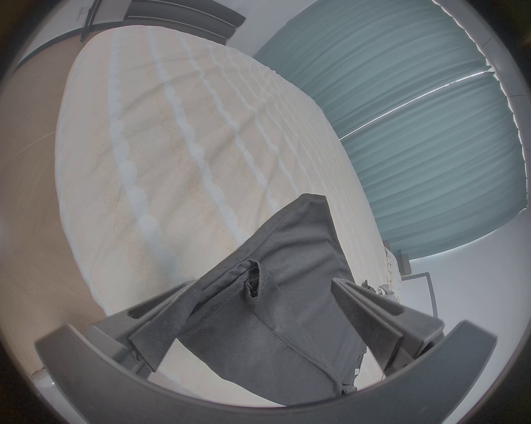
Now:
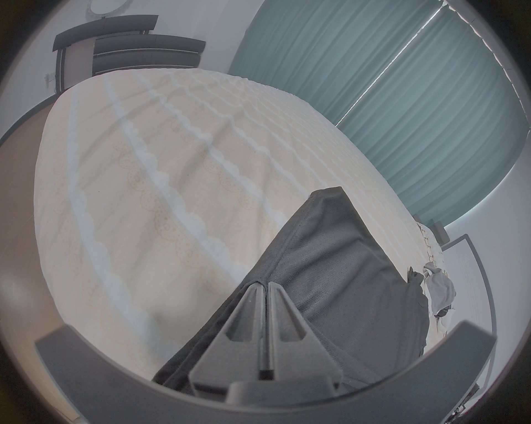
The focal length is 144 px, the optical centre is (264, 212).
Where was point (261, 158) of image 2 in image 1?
[271, 155]
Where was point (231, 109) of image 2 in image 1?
[256, 101]
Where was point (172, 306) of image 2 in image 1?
[192, 249]
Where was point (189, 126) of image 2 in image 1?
[221, 109]
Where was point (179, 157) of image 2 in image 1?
[212, 136]
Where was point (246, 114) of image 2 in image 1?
[267, 110]
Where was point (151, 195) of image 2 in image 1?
[188, 162]
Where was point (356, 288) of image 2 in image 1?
[316, 274]
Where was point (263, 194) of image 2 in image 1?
[267, 185]
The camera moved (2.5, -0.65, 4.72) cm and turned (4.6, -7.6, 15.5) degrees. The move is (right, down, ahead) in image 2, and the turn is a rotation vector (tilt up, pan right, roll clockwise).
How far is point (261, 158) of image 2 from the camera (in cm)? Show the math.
Same point in image 1: (271, 155)
Lens distortion: small
Corrected for the turn = (271, 155) rotated by (-4.6, 7.6, -15.5) degrees = (276, 165)
Parallax in x = 276 - 261 = 15 px
Pixels from centre = 276 - 264 = 12 px
Depth = (focal length * move right - pixels from centre * move ahead) / parallax = (144 * 2.5 - 12 * 4.72) / 15 = (360 - 56.64) / 15 = 303.36 / 15 = 20.2 cm
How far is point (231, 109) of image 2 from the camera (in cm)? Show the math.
Same point in image 1: (256, 101)
Lens distortion: too large to triangulate
Estimated depth ≈ 25.3 cm
